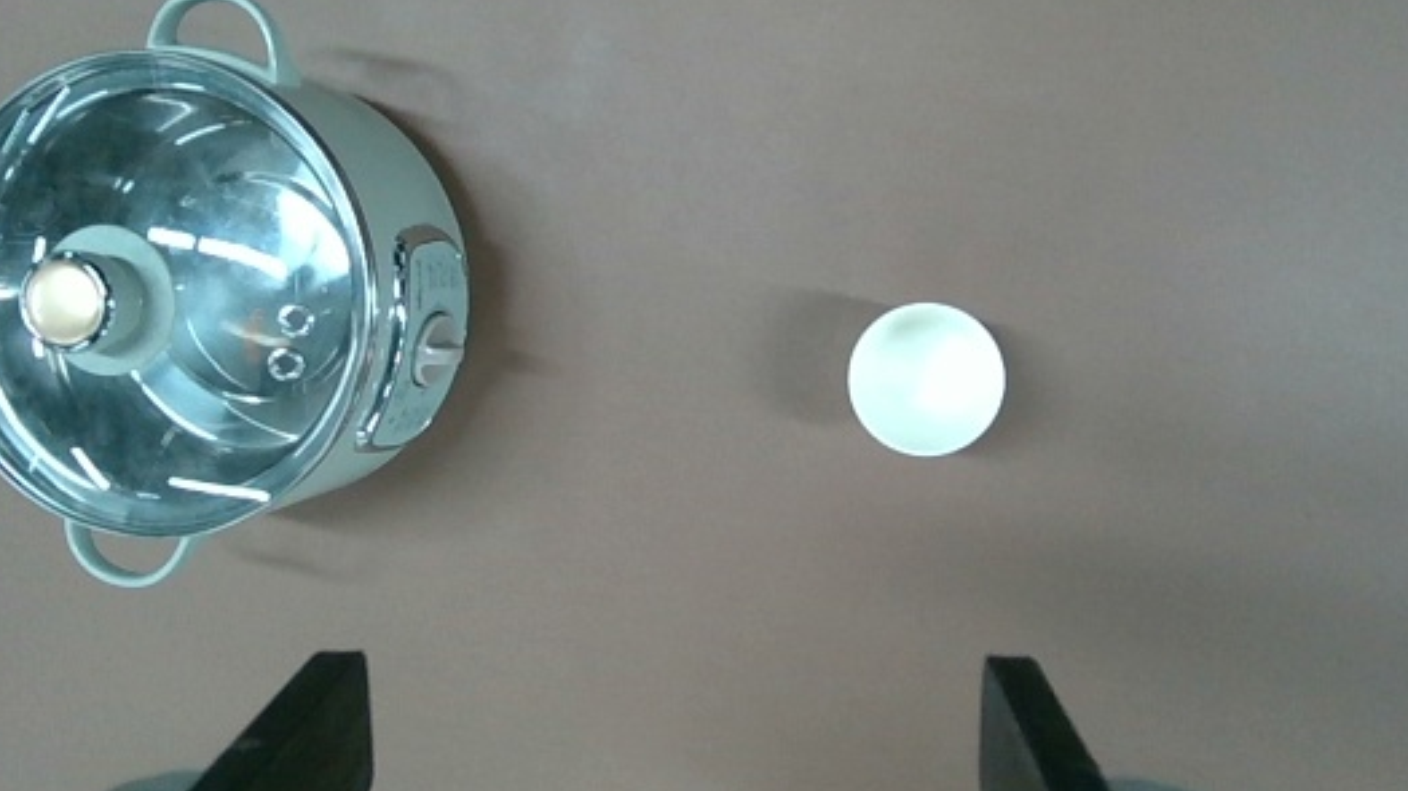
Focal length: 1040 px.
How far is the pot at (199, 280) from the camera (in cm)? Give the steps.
Actual size ~ 24.6 cm
Opposite edges: (60, 67), (313, 494)
Size in pixels = sqrt((313 - 60)**2 + (494 - 67)**2) = 496 px
Distance from the camera = focal length * actual size / size in pixels = 1040 * 24.6 / 496 = 51.6 cm
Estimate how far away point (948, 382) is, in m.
0.54
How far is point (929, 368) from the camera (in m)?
0.54
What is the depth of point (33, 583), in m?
0.68
